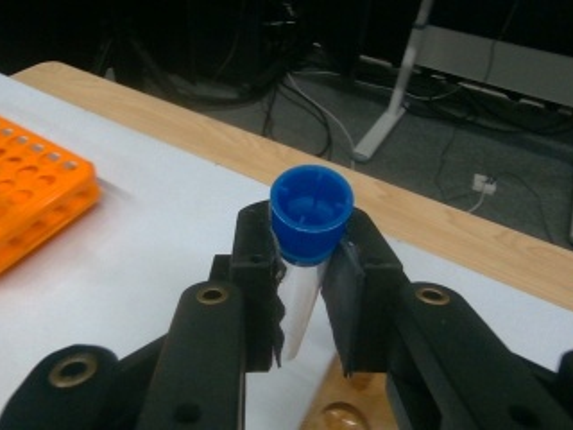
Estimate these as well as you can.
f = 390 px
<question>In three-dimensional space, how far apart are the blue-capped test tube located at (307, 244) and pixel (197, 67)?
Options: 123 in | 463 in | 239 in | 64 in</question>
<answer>64 in</answer>
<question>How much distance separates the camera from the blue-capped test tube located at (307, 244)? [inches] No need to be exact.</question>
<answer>3 in</answer>
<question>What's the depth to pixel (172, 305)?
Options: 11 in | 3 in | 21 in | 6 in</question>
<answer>11 in</answer>
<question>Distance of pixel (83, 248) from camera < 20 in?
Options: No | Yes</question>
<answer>Yes</answer>
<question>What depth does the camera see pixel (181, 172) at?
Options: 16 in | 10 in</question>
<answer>16 in</answer>
